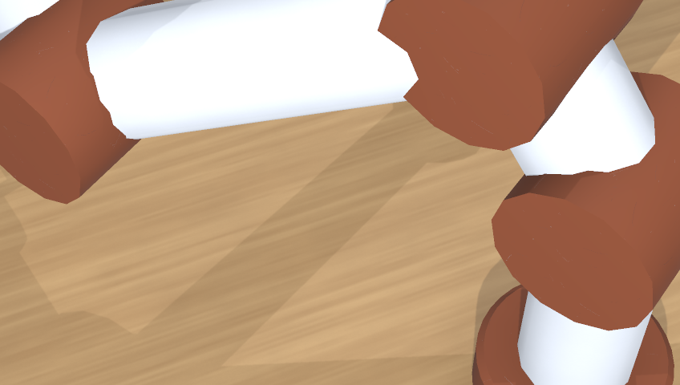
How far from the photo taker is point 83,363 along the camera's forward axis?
76.7cm

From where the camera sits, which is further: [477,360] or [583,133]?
[477,360]

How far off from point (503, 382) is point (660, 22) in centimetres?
34.3

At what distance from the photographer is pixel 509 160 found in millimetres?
862

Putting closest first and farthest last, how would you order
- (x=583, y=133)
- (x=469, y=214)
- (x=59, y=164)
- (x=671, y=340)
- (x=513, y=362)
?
1. (x=583, y=133)
2. (x=59, y=164)
3. (x=513, y=362)
4. (x=671, y=340)
5. (x=469, y=214)

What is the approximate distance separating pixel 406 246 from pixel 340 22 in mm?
266

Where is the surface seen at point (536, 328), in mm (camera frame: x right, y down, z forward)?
(102, 71, 688)

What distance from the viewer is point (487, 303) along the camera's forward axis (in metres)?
0.794

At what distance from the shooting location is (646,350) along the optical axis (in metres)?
0.733

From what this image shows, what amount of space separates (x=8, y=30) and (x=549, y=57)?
0.279m

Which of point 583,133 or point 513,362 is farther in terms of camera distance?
point 513,362

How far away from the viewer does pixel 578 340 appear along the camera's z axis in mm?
665

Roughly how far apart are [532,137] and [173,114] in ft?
0.573

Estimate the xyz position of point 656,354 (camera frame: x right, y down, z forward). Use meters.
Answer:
(0.175, 0.089, 0.732)

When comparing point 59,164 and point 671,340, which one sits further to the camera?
point 671,340

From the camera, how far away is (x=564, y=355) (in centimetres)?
68.1

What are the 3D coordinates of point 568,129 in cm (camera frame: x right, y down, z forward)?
(9.9, -2.7, 57.2)

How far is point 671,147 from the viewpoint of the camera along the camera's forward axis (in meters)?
0.593

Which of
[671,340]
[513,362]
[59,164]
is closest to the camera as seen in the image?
[59,164]

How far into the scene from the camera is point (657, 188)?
1.908ft

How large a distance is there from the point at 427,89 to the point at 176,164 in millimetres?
317

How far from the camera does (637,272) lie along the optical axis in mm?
575

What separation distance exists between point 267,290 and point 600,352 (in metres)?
0.219
